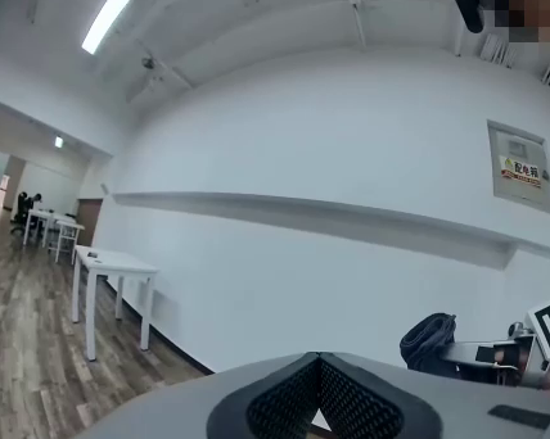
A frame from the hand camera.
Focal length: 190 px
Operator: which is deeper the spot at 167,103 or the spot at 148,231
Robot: The spot at 167,103
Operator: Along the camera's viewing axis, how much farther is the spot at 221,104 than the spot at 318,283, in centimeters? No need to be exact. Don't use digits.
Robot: Ninety-four centimetres
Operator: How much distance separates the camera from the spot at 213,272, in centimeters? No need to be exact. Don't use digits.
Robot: One hundred fifty-six centimetres
